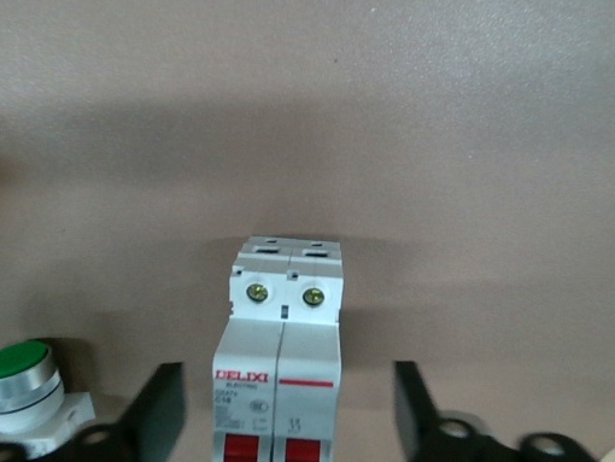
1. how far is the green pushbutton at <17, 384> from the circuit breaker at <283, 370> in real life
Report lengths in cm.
Approx. 12 centimetres
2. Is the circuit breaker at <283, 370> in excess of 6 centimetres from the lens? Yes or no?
Yes
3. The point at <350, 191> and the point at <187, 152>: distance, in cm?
Approx. 6 centimetres
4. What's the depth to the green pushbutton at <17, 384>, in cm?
Approx. 19 centimetres
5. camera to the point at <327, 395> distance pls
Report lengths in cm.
Approx. 13 centimetres
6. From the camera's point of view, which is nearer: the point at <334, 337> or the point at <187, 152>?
The point at <334, 337>
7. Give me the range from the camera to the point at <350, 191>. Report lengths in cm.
Approx. 18 centimetres
